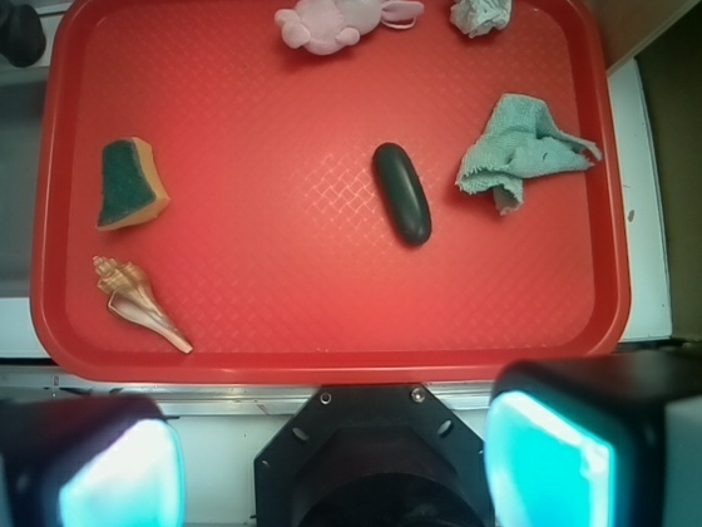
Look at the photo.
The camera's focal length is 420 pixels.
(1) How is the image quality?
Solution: The objects are fairly clear and evenly lit, but the gripper's fingertips are blurry and glow bright cyan.
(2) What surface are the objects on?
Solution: A red plastic tray
(3) At what distance from the camera does the green sponge located at (128, 182) appear? Measure in inches.
Solution: 11.4
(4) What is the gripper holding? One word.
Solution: Nothing
